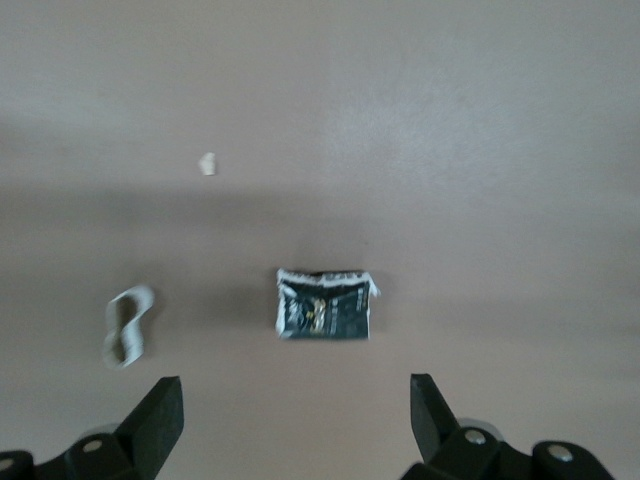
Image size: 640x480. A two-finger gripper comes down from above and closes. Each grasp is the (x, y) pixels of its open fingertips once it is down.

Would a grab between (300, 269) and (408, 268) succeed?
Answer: No

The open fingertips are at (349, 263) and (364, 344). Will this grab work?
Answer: Yes

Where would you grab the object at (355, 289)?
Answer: [[274, 306], [380, 305]]

